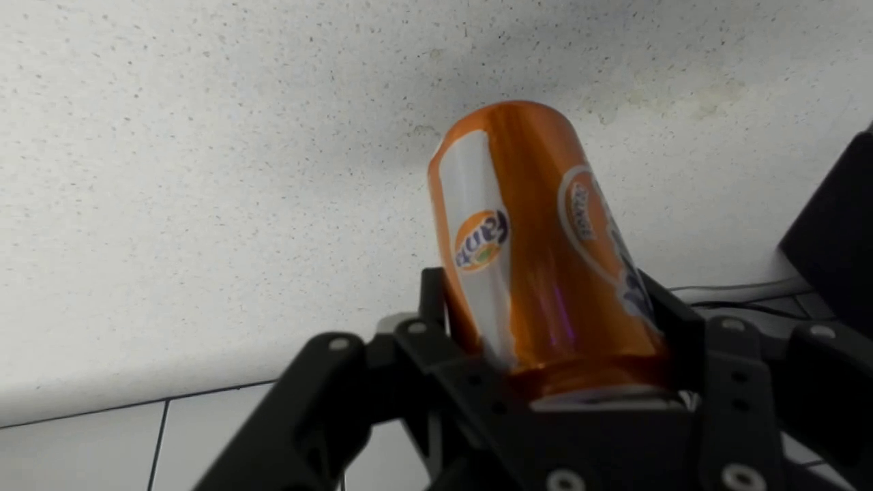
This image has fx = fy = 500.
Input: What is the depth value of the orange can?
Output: Around 14.0 cm.
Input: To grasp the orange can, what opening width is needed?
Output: About 5.4 cm across.
